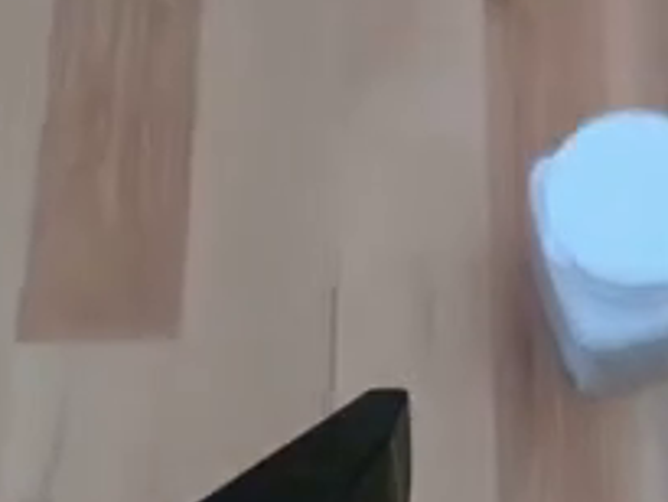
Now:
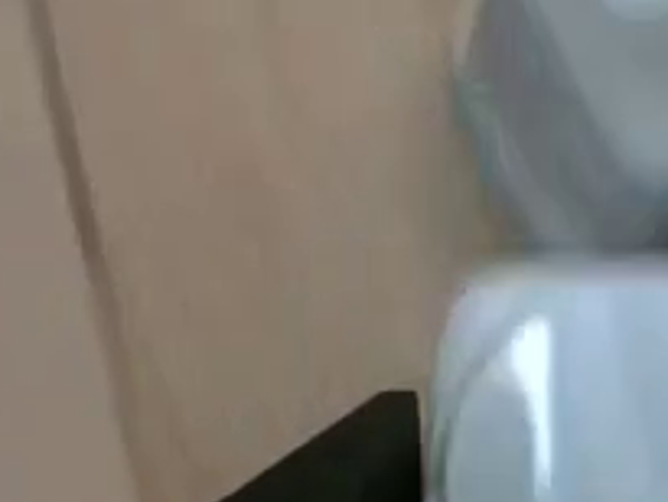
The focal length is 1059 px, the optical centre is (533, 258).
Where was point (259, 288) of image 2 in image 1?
out of view
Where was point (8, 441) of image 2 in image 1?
out of view
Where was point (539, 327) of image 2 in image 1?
moved
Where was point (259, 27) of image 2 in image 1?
out of view
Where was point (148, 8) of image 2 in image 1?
out of view
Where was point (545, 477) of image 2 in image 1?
out of view
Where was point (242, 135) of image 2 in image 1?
out of view
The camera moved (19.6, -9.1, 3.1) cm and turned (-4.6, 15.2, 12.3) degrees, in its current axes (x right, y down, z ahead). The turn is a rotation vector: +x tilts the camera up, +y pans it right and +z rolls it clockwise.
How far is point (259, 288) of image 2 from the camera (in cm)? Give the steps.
Same point in image 1: out of view, so can't triangulate
Depth: about 18.0 cm
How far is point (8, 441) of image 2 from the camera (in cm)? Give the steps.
Same point in image 1: out of view, so can't triangulate
Depth: about 29.9 cm
